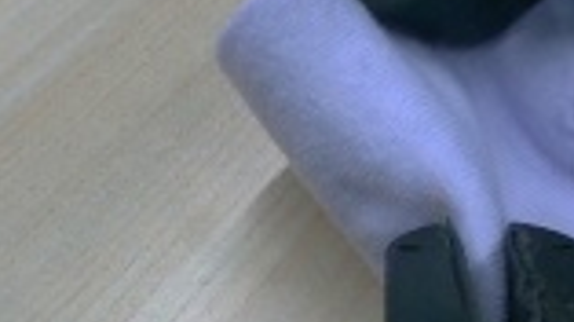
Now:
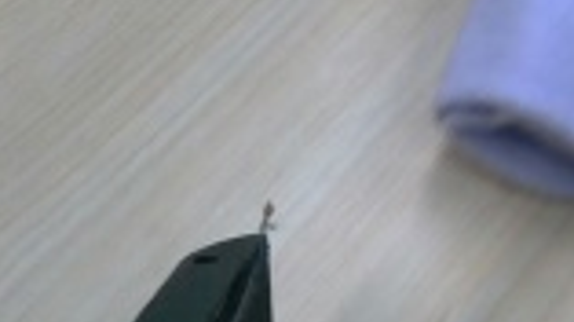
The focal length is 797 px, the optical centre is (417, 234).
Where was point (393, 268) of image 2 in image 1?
out of view
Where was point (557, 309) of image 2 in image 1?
out of view
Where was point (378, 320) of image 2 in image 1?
out of view
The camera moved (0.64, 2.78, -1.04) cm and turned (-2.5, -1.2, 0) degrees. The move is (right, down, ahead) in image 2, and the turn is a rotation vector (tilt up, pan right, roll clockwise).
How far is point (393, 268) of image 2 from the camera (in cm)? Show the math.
Same point in image 1: out of view, so can't triangulate
Depth ≈ 13.3 cm
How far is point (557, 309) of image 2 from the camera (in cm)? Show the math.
Same point in image 1: out of view, so can't triangulate
Depth ≈ 13.3 cm
